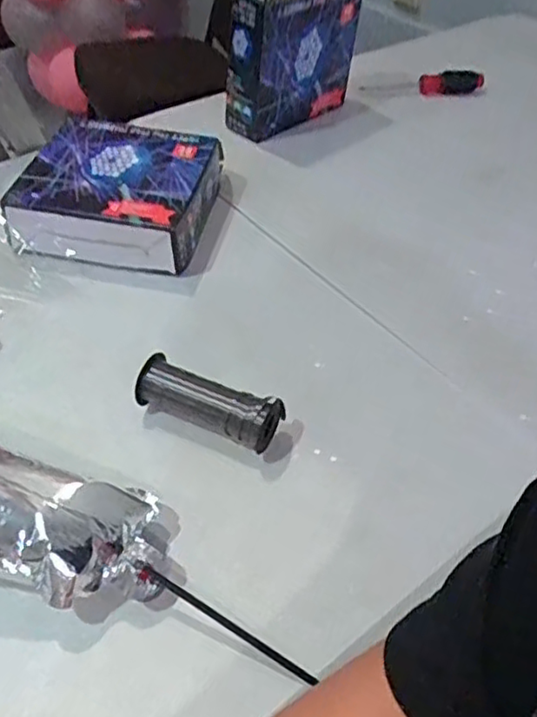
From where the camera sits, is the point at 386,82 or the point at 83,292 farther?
the point at 386,82

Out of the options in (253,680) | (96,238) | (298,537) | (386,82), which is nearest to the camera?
(253,680)

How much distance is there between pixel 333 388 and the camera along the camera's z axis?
59.5 cm

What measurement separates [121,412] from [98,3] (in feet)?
6.432

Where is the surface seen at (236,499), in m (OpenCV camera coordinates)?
(-0.026, 0.113, 0.516)

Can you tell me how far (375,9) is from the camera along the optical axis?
5.136ft

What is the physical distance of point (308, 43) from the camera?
862 mm

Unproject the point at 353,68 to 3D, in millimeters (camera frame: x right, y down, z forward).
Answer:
(124, -426, 953)

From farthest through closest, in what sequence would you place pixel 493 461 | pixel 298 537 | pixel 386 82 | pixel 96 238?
pixel 386 82 → pixel 96 238 → pixel 493 461 → pixel 298 537

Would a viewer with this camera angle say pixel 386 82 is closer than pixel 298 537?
No

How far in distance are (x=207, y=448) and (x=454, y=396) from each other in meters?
0.238

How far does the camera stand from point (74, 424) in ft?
1.837

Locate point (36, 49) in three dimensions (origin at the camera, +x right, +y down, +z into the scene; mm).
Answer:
(-719, -959, 2018)

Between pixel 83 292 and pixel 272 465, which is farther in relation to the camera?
pixel 83 292

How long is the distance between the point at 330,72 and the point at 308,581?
2.378 feet

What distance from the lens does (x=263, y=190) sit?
800 mm

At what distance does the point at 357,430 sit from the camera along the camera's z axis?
1.880 ft

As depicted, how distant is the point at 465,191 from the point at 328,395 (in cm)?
67.8

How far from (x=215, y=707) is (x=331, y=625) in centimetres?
9.6

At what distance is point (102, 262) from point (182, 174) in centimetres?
13.1

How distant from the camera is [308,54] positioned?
87.5 centimetres

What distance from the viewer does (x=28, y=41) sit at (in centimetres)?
202.2

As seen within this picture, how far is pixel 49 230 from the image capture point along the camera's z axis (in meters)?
0.681
